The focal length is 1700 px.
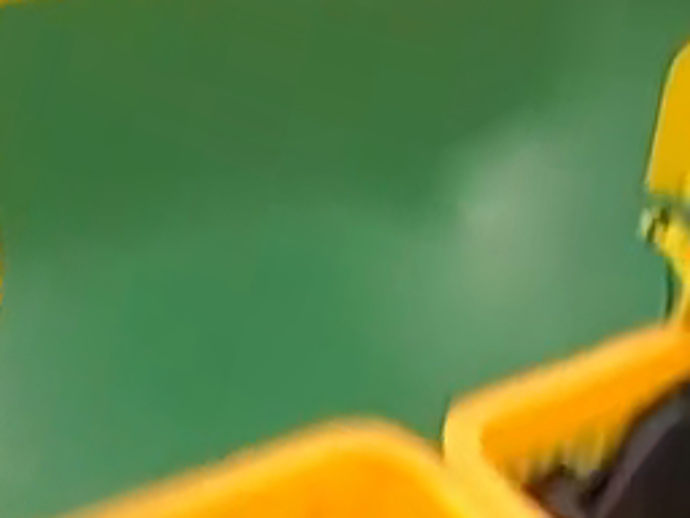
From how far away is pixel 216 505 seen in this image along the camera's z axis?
0.838 meters

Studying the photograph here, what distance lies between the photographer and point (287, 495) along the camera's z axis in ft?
2.850

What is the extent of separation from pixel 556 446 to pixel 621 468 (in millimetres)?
52

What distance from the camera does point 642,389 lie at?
983mm

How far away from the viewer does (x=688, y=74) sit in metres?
0.876

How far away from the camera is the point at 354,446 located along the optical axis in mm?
873

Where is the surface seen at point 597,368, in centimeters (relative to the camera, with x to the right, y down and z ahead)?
(13.6, 5.9, 95.5)

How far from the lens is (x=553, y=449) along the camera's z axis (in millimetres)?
960

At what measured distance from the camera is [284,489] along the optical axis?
0.865 m

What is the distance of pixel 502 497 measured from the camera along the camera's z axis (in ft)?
2.835

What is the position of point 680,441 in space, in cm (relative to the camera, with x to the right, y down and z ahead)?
(18.8, 10.2, 99.8)

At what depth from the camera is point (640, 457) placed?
0.993 metres

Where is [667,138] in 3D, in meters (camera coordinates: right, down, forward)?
(0.168, -0.064, 0.914)

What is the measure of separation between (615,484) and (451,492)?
16.3 cm
